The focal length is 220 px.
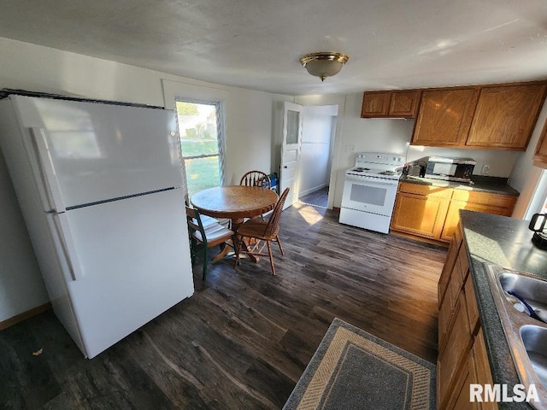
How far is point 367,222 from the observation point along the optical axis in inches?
140

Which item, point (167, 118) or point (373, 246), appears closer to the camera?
point (167, 118)

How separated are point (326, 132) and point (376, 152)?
234 cm

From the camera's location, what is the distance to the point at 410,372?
59.2 inches

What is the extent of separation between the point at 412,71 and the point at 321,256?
2.18m

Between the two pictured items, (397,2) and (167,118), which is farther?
(167,118)

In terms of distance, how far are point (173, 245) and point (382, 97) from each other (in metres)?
3.44

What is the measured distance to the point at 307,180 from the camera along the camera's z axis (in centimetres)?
543

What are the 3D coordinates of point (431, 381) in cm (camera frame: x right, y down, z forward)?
(103, 115, 145)

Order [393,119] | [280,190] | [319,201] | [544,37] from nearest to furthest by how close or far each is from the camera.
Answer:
1. [544,37]
2. [393,119]
3. [280,190]
4. [319,201]

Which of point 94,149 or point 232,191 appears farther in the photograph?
point 232,191

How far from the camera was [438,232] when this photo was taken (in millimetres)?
3133

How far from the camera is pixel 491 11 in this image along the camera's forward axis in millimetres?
997

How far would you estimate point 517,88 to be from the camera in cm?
251

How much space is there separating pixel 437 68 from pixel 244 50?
1.71 metres

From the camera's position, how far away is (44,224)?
133 cm

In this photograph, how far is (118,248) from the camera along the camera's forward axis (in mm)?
1503

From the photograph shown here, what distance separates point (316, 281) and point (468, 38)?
2.20 metres

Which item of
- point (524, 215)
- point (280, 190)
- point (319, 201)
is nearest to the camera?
point (524, 215)

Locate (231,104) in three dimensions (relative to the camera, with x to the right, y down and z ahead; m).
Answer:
(-0.60, -1.42, 3.14)

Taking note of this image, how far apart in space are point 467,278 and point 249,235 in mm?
1809

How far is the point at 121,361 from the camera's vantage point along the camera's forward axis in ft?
5.05

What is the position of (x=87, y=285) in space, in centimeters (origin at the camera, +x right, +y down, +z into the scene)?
(-117, 51, 140)
